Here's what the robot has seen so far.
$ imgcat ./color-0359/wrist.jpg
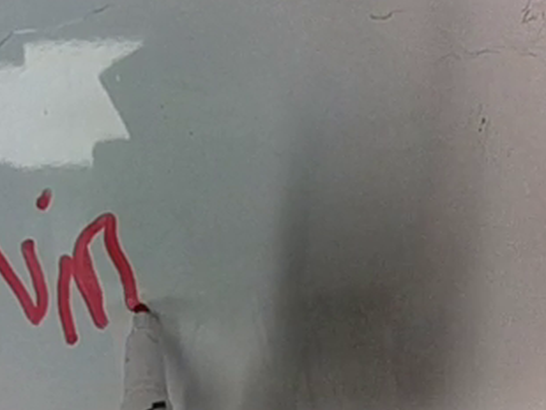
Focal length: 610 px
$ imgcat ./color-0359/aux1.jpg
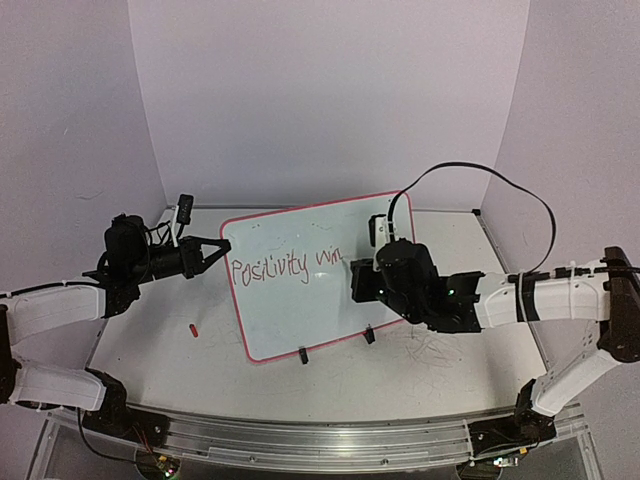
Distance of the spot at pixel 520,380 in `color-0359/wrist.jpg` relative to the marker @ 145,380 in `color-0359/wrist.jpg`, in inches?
4.2 inches.
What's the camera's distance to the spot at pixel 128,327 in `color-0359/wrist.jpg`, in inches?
5.6 inches.
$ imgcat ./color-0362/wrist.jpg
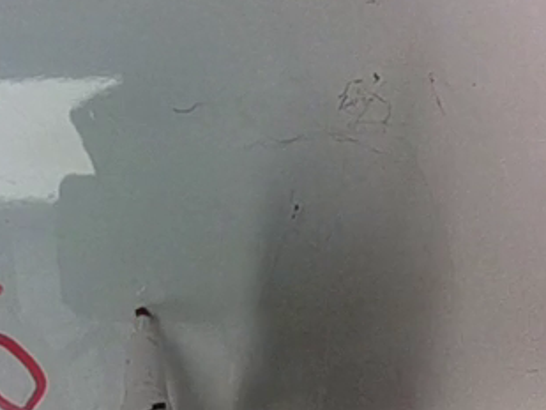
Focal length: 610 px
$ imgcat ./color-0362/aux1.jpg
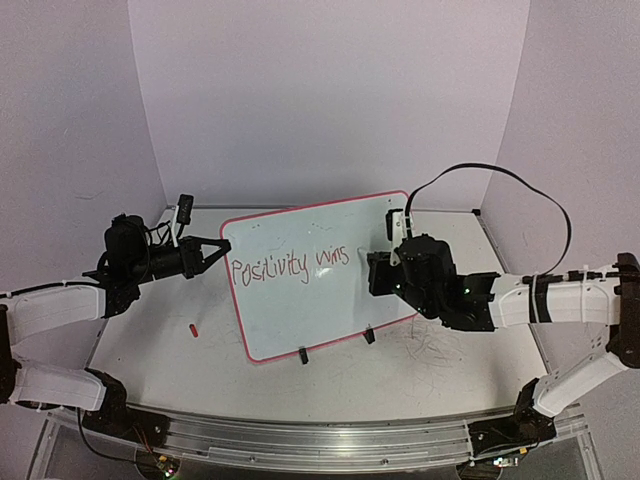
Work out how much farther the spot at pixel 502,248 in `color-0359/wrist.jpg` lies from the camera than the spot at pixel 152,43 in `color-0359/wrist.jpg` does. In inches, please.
0.9 inches.
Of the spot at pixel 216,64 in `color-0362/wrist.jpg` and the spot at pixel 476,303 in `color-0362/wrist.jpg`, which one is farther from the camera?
The spot at pixel 476,303 in `color-0362/wrist.jpg`.
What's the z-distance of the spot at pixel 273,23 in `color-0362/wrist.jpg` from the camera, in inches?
5.1 inches.
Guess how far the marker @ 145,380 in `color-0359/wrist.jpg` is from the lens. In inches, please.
4.7 inches.
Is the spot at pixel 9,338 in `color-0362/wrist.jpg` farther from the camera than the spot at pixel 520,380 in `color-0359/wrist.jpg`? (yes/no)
No.
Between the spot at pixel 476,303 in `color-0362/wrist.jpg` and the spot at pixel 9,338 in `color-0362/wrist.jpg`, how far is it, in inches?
4.8 inches.
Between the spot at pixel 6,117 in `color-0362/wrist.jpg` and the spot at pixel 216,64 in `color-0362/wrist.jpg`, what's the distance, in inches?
1.9 inches.
